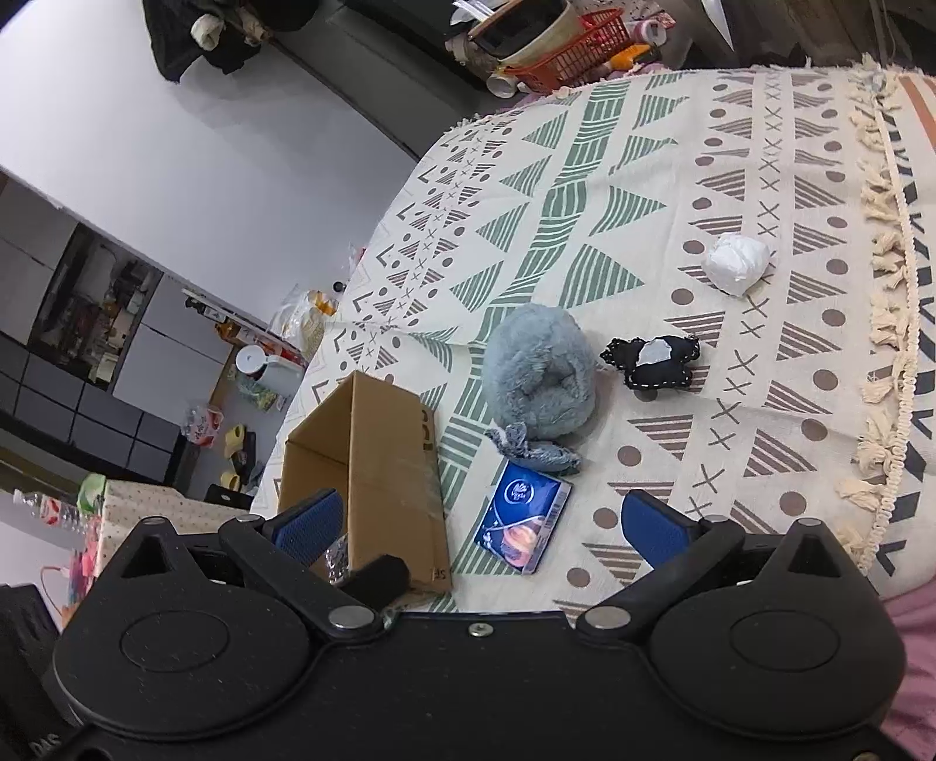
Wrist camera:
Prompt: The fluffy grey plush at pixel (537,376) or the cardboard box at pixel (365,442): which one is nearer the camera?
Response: The fluffy grey plush

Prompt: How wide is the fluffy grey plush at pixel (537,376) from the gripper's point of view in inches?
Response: 2.9 inches

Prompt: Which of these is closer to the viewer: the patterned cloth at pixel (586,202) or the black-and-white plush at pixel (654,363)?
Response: The black-and-white plush

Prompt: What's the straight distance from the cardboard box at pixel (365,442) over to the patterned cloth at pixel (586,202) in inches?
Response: 12.1 inches

